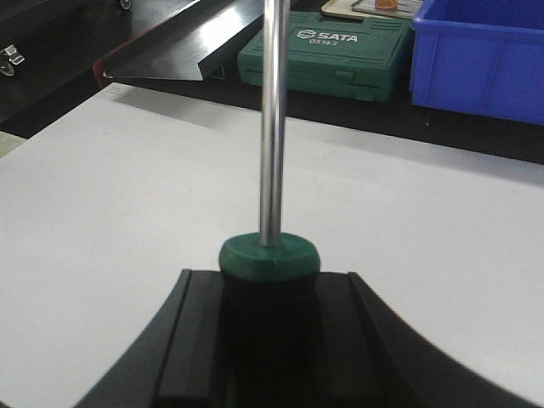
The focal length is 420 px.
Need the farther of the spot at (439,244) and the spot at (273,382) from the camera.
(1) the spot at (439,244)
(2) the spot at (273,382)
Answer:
(1) the spot at (439,244)
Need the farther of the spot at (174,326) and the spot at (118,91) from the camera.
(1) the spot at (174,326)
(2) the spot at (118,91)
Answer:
(2) the spot at (118,91)
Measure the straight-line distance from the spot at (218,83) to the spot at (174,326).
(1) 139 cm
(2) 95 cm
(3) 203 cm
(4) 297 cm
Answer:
(2) 95 cm
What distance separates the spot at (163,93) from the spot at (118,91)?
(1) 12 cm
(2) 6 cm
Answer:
(1) 12 cm
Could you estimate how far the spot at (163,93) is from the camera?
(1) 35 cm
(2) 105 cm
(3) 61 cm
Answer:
(2) 105 cm
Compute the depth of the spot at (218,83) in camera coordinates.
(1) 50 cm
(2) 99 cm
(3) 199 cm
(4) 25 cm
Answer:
(2) 99 cm
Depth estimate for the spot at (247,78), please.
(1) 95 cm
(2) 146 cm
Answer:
(1) 95 cm
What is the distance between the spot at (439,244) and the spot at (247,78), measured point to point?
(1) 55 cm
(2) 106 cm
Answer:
(1) 55 cm
